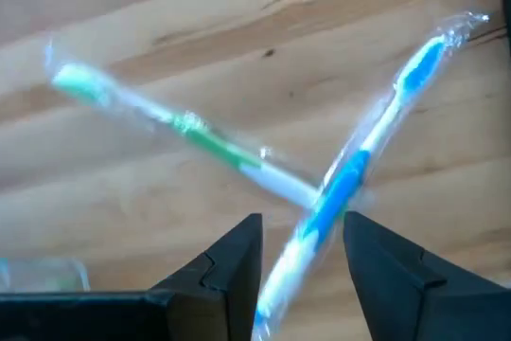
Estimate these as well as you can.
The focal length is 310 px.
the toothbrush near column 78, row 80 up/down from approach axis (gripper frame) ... Up by 1.7 inches.
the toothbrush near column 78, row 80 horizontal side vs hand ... Left.
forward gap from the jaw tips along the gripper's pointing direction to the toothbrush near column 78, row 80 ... 3.6 inches.
